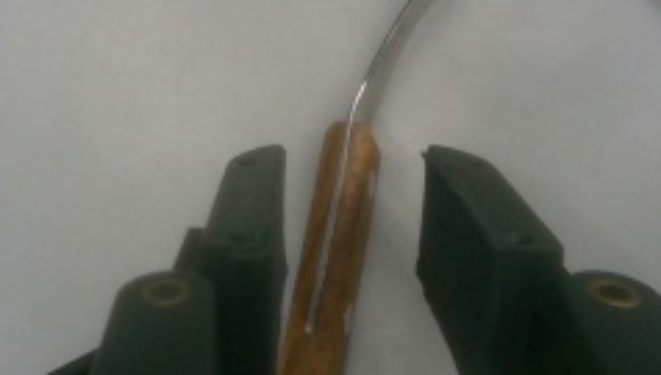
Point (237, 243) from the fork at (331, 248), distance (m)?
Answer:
0.045 m
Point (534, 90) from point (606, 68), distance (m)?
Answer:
0.018 m
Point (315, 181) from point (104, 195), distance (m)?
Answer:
0.047 m
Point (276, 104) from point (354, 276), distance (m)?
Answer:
0.044 m
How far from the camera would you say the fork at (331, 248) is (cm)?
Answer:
11.7 cm
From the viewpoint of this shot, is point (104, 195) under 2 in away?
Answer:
No
